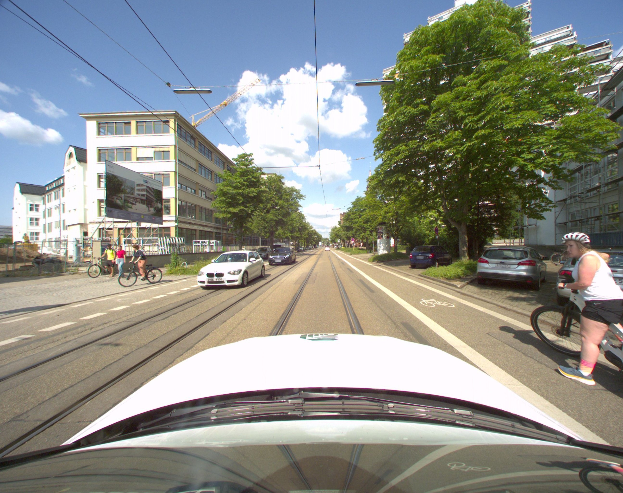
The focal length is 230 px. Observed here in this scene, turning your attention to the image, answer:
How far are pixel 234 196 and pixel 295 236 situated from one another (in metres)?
46.7

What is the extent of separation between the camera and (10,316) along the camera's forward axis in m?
5.85

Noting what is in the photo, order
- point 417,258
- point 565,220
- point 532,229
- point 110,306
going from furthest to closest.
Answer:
point 532,229
point 565,220
point 417,258
point 110,306

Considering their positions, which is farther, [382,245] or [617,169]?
[382,245]

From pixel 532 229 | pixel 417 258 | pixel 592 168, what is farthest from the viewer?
pixel 532 229

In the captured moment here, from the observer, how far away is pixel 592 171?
59.0 ft

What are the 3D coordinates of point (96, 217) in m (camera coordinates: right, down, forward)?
(-32.41, -4.06, 34.37)

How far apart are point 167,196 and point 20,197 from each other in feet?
232

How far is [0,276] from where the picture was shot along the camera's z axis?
1361 cm

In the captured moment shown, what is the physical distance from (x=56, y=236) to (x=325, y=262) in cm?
7839

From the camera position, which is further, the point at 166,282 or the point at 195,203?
the point at 195,203

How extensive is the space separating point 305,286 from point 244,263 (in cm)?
269

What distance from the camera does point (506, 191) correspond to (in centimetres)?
1473

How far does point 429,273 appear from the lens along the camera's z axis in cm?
1105

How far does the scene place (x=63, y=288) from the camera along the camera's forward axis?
32.0 feet

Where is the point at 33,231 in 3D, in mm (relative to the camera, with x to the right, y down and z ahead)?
(-80142, -3683, 66141)

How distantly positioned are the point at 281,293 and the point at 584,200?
23.3m

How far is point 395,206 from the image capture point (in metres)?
22.6

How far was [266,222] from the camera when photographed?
34.3 metres

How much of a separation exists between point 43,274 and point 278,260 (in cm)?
1402

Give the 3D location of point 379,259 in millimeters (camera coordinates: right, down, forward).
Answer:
(6154, 1364, 22653)

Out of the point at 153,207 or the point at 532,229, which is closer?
the point at 153,207

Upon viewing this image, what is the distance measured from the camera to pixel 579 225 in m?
19.9
